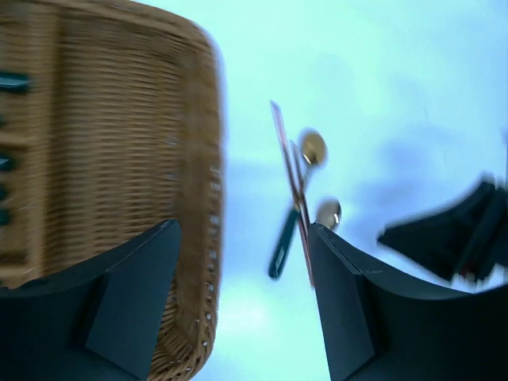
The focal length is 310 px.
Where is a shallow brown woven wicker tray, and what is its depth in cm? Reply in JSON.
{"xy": [112, 136], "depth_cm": 26.7}
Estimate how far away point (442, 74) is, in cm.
52.7
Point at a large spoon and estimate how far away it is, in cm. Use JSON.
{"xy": [313, 148], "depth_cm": 38.7}
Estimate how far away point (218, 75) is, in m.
0.256
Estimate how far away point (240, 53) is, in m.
0.334
